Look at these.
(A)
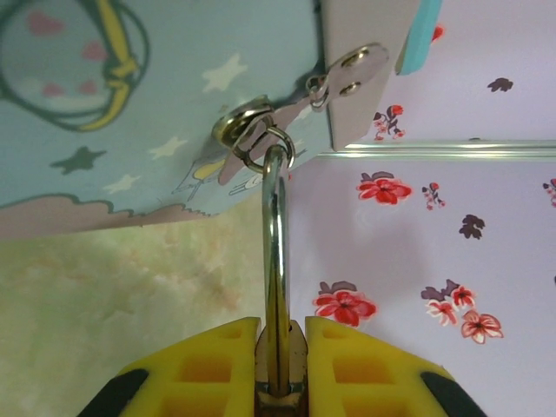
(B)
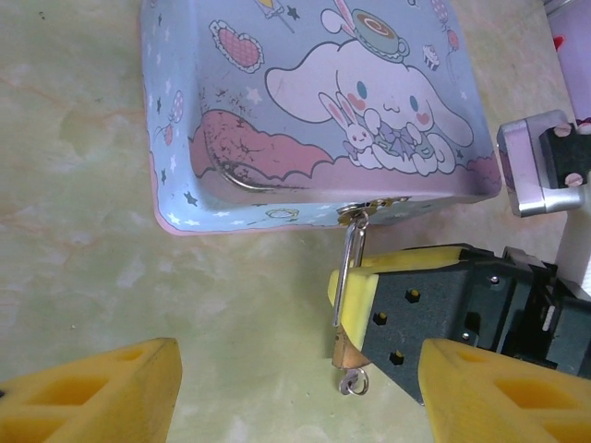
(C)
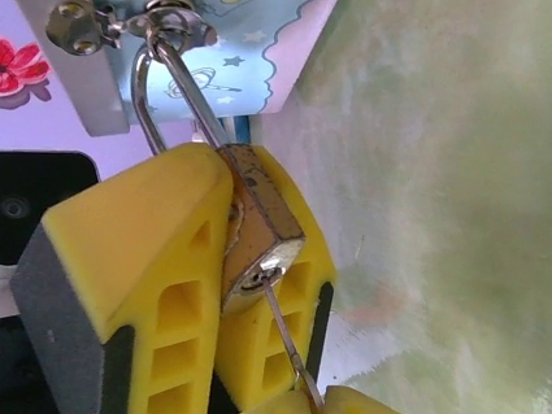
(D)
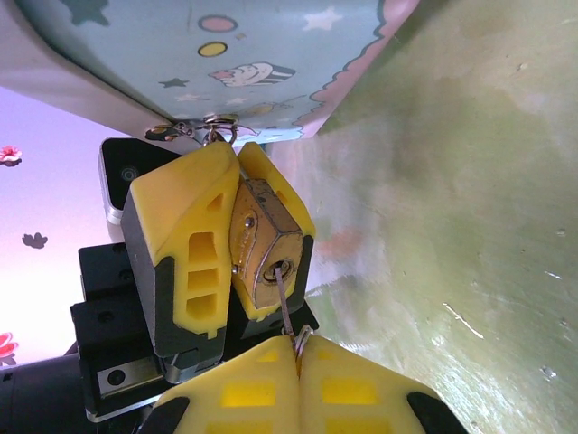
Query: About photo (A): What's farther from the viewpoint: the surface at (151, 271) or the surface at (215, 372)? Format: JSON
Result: {"value": "surface at (151, 271)"}
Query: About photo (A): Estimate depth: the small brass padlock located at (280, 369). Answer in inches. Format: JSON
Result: {"value_in": 2.6}
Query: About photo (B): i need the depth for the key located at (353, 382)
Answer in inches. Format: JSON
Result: {"value_in": 7.9}
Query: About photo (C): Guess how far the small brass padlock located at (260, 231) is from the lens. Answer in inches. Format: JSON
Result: {"value_in": 3.8}
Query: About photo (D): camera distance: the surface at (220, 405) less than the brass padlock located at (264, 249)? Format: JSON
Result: {"value": true}
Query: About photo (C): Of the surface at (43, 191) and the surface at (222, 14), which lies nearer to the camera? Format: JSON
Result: {"value": "surface at (222, 14)"}
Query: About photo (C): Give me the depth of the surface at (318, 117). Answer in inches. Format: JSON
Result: {"value_in": 7.3}
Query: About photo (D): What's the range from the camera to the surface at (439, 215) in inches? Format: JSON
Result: {"value_in": 4.1}
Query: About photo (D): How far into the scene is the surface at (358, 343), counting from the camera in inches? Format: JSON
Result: {"value_in": 7.4}
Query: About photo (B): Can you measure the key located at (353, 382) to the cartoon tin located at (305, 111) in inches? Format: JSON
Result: {"value_in": 5.9}
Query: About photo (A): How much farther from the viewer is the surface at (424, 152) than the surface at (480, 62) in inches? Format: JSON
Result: {"value_in": 7.3}
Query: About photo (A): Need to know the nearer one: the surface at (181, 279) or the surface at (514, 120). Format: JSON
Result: {"value": "surface at (181, 279)"}
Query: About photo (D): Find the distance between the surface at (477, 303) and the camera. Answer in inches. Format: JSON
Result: {"value_in": 3.7}
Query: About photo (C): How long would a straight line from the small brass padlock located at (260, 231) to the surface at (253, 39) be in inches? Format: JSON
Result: {"value_in": 2.9}
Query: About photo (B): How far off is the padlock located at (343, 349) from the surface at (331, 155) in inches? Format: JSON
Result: {"value_in": 4.3}
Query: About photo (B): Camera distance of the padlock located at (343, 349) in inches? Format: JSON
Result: {"value_in": 7.5}
